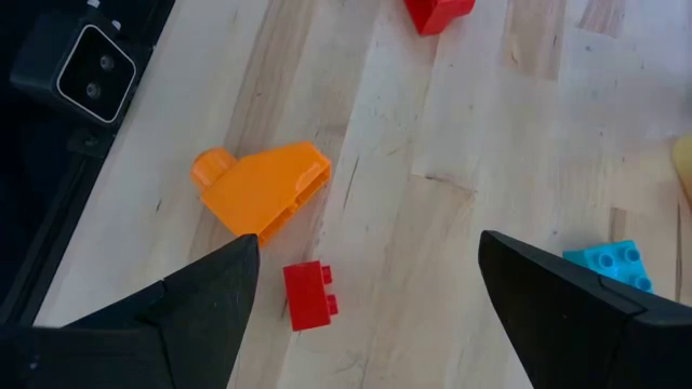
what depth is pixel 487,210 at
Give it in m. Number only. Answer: 0.222
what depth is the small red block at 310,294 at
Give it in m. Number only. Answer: 0.177
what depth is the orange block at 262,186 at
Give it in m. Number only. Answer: 0.187
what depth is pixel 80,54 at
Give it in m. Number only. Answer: 0.183
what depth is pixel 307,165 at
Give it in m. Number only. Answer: 0.191
